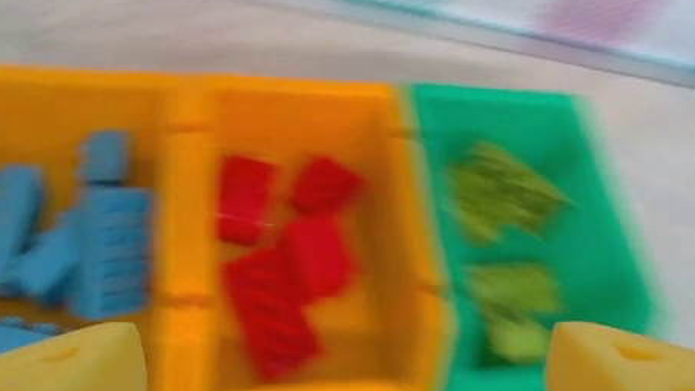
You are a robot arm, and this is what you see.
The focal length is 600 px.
If the robot shifts sideways to the camera's left, does it go toward or away from the blue brick near [9, 209]?

Toward.

If the robot shifts sideways to the camera's left, does it go away from or toward the blue brick near [9, 209]?

Toward.

